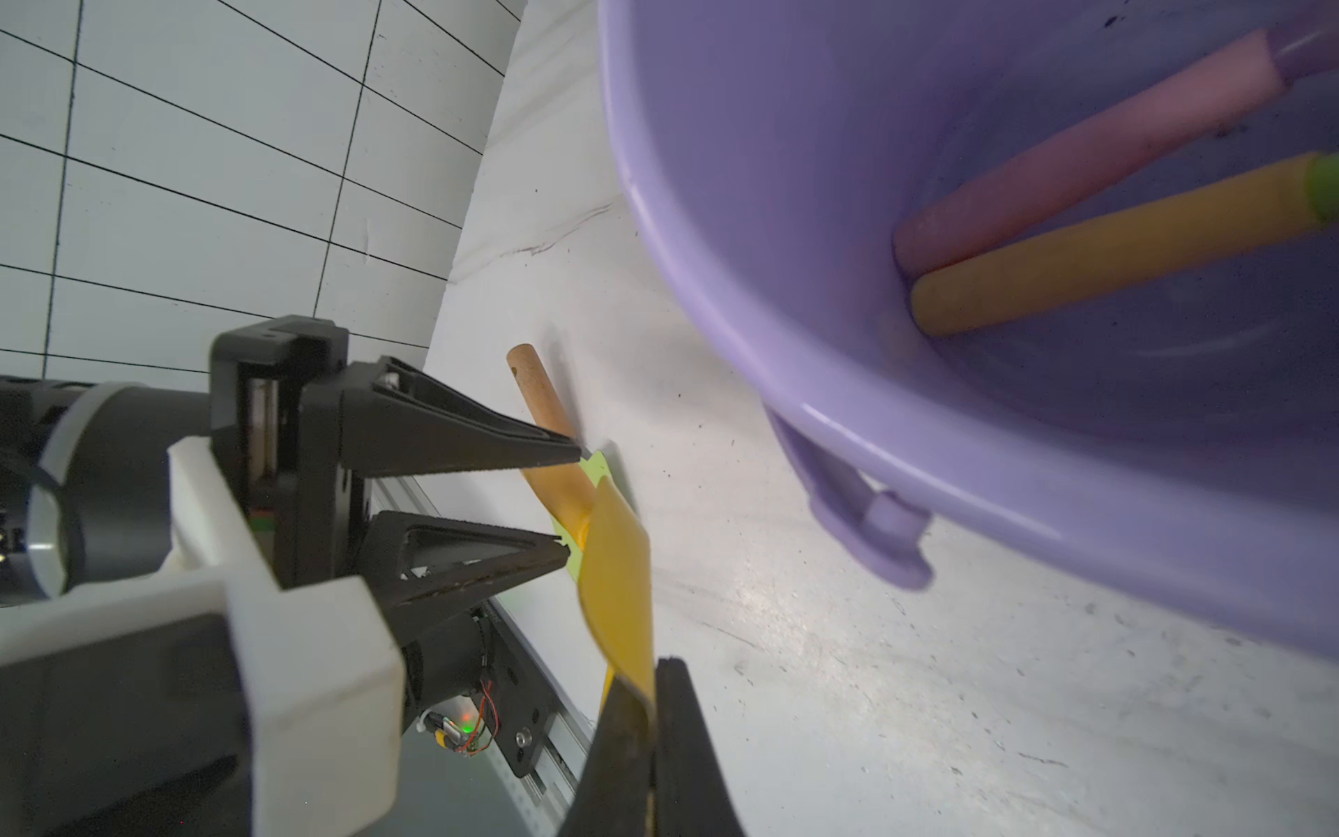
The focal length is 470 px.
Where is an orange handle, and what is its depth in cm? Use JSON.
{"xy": [1123, 238], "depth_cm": 13.4}
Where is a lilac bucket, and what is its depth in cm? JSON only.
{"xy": [725, 254], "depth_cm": 7.7}
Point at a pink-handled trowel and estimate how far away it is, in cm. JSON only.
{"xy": [1086, 145], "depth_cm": 14.6}
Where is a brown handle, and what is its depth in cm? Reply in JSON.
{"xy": [535, 392], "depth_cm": 34.3}
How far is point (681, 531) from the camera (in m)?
0.288
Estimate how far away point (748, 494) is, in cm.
26.2
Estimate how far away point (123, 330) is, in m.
0.409
